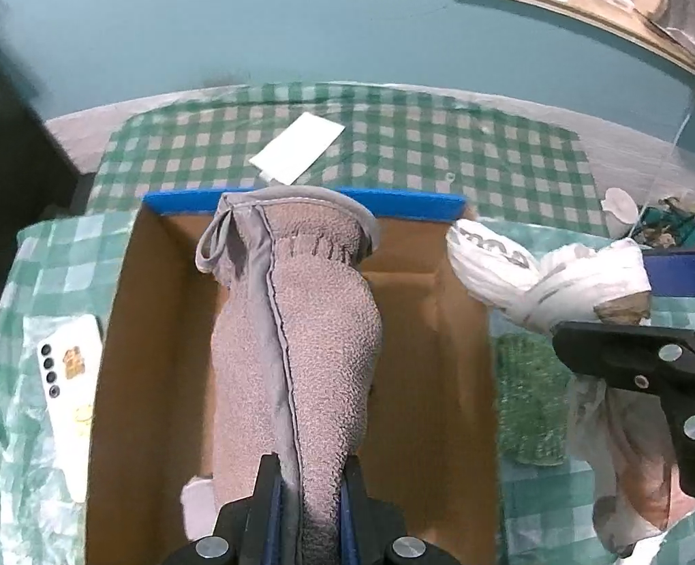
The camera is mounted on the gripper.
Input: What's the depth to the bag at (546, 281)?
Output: about 14.1 cm
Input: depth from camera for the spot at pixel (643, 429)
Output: about 11.5 cm
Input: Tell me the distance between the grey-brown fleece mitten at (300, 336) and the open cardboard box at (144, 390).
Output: about 19.5 cm
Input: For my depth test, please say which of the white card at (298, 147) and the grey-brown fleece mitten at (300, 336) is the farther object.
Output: the white card
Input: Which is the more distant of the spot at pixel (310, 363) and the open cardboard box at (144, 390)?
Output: the open cardboard box at (144, 390)
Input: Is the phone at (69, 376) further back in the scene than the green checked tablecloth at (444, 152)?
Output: no
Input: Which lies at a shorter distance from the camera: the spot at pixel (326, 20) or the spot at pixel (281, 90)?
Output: the spot at pixel (326, 20)
